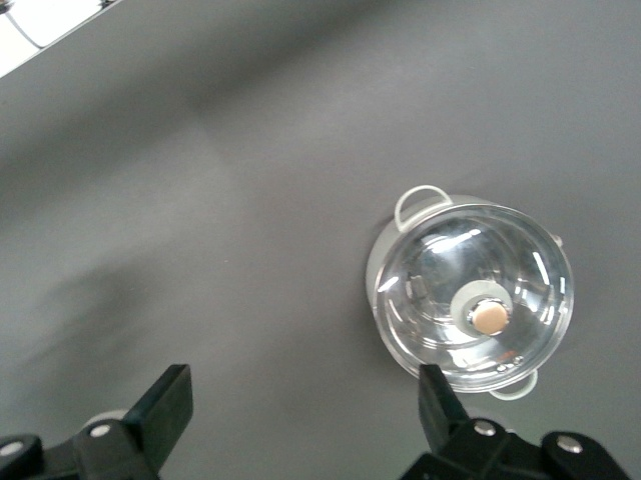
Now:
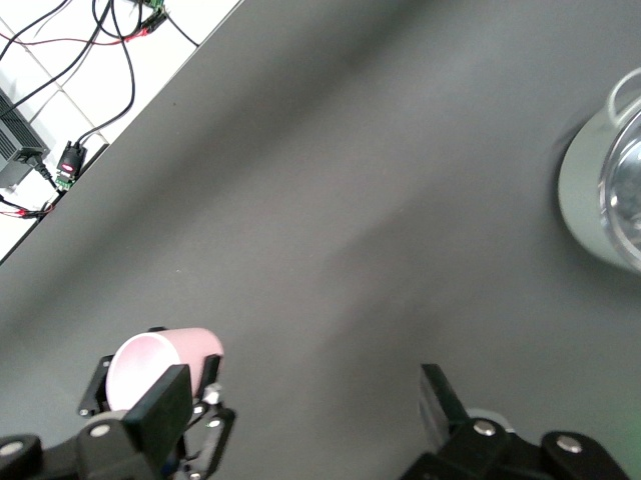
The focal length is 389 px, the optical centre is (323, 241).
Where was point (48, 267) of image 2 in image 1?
out of view
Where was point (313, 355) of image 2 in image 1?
[121, 389]
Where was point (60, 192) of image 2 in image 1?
out of view
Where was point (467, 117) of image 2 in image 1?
[299, 185]
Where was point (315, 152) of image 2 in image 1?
[150, 187]
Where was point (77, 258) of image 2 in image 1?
out of view
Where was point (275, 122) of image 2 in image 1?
[113, 148]
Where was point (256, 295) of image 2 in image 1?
[69, 319]
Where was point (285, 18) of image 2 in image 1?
[138, 47]
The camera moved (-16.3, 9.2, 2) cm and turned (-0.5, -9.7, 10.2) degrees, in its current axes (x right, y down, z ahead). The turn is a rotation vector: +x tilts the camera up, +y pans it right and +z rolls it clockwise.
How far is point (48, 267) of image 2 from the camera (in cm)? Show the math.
Same point in image 1: out of view, so can't triangulate
Depth ≈ 74.1 cm
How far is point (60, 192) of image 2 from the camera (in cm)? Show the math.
Same point in image 1: out of view, so can't triangulate
Depth ≈ 71.0 cm
